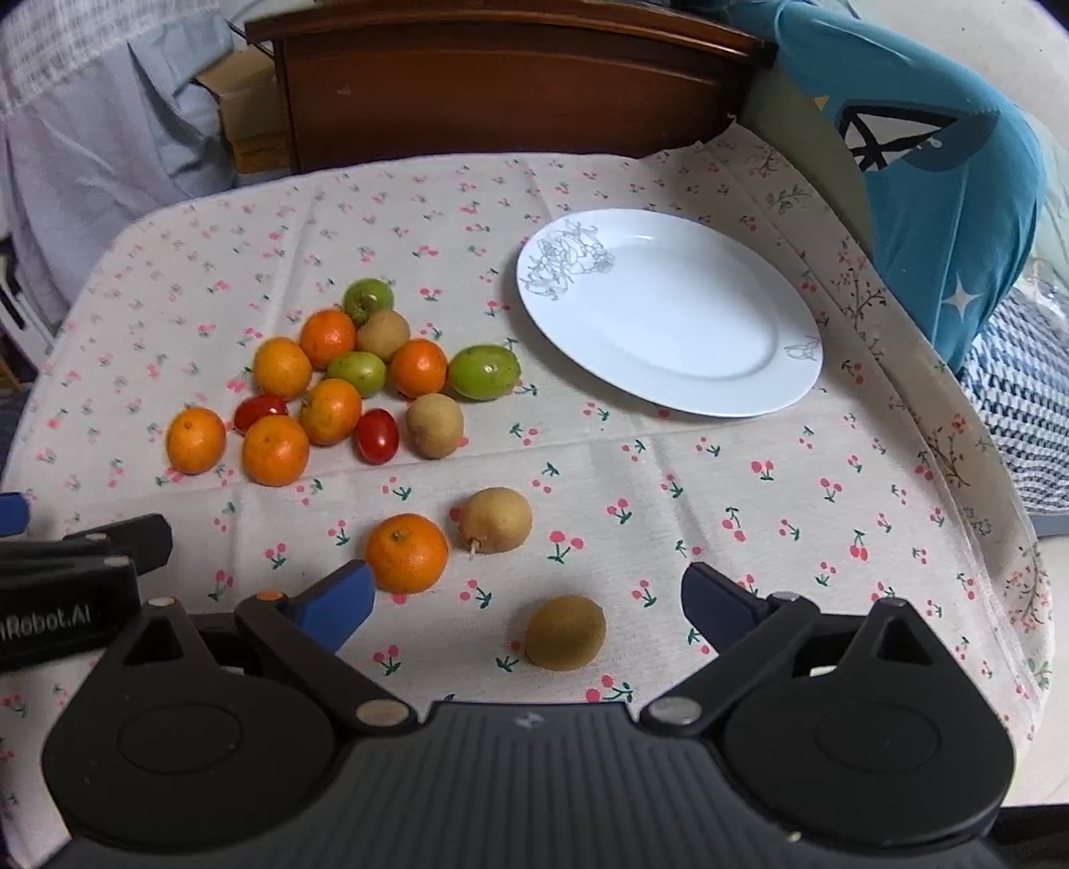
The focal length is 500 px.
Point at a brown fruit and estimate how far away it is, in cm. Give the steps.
Position in the image: (496, 520)
Edges: (457, 534), (530, 508)
Size in pixels = sqrt((530 - 457)**2 + (534 - 508)**2) = 77 px
True size ~ 3.1 cm
Distance = focal length * true size / size in pixels = 500 * 3.1 / 77 = 20.1 cm
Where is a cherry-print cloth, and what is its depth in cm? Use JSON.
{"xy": [735, 509], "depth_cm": 22.7}
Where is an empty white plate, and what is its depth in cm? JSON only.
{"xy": [669, 315], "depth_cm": 30.0}
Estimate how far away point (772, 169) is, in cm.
33.1
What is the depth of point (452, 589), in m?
0.196
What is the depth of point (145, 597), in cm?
17.4
